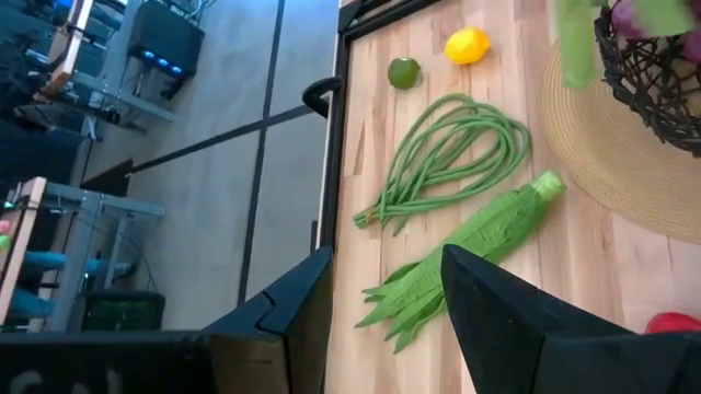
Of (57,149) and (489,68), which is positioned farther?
(57,149)

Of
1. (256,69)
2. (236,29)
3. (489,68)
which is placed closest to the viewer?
(489,68)

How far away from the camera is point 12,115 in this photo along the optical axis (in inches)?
145.02

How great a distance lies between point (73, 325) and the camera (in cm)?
241.5

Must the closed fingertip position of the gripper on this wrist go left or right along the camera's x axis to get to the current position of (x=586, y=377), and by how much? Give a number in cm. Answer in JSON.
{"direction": "right", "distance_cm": 2.2}

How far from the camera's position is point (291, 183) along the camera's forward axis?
7.014 ft

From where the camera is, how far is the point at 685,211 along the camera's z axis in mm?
357

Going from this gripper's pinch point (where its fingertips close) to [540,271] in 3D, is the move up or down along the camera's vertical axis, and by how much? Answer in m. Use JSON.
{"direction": "down", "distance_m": 0.066}

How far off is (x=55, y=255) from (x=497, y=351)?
12.305 ft

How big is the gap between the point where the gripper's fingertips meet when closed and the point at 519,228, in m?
0.355

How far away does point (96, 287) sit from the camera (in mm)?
2924

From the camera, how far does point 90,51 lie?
3262mm

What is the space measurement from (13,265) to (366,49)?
296.7 cm

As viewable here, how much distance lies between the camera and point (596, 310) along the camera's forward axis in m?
0.382

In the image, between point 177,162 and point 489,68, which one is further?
point 177,162

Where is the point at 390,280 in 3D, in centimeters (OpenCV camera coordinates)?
(5.4, 11.9, 53.1)

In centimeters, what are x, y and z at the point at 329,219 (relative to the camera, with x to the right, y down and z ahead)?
(-4.5, 3.3, 64.3)

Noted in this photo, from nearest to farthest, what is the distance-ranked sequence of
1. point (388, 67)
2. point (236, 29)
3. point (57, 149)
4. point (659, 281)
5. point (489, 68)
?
point (659, 281), point (489, 68), point (388, 67), point (236, 29), point (57, 149)

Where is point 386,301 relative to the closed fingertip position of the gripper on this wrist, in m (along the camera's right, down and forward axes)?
(0.035, 0.123, 0.393)

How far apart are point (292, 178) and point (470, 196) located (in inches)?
68.01

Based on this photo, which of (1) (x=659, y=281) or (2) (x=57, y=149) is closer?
(1) (x=659, y=281)

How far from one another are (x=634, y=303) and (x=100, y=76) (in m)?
4.116

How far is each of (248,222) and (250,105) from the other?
93.2cm

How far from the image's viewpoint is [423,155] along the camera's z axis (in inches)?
22.15

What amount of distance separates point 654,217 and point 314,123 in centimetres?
192.1

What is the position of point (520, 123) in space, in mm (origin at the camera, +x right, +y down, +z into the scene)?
(225, -105, 475)

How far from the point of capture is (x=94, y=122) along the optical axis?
4.584 m
